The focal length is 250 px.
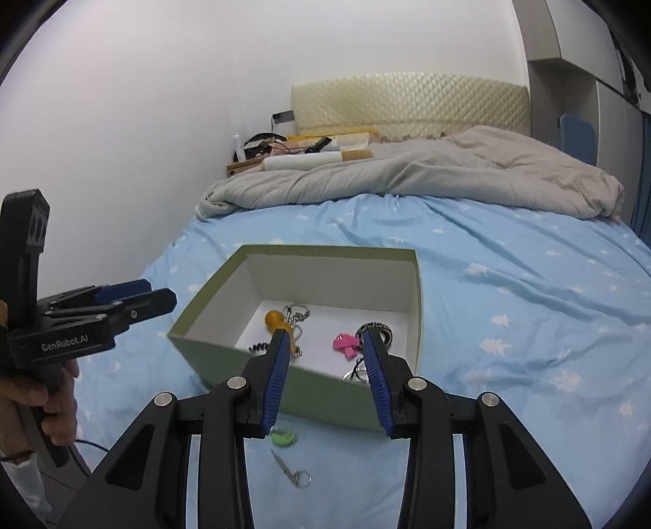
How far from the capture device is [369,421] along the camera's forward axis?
0.20m

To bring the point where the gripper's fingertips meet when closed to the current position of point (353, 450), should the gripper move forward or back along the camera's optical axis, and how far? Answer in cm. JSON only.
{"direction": "forward", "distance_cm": 7.1}

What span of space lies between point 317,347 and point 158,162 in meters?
1.27

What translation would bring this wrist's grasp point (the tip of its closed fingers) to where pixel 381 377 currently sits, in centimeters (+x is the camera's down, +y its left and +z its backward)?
(0.2, -2.0, 4.5)

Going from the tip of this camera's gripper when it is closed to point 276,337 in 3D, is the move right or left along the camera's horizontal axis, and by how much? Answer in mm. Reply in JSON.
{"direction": "left", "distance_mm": 22}

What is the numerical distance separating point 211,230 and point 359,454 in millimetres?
688

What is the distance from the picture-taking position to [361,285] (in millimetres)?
330

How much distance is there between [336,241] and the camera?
518 mm

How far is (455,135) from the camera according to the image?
1.03 m

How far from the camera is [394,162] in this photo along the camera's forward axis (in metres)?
0.65

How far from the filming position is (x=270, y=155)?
4.551 feet

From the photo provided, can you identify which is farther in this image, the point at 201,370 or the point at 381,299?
the point at 381,299

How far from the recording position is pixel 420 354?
0.17 meters

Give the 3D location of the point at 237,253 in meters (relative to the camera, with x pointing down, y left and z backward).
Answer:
(-0.025, 0.119, -0.337)

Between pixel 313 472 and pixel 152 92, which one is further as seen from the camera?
pixel 152 92

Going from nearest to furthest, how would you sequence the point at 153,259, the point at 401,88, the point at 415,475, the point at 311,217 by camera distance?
the point at 415,475
the point at 311,217
the point at 153,259
the point at 401,88

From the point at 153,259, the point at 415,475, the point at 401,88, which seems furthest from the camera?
the point at 401,88

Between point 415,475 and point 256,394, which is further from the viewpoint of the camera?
point 256,394

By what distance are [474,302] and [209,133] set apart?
169.7cm

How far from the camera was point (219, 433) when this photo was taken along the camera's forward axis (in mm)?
54

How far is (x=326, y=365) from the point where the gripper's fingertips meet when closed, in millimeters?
182

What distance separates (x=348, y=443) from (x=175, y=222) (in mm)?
1369

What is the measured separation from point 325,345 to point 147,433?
0.28m

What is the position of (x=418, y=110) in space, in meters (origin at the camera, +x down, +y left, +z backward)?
(-1.064, -0.632, -1.321)

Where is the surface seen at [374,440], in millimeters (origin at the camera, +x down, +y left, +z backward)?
(169, -51, -205)

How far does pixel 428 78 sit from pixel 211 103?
1452mm

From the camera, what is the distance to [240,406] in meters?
0.07
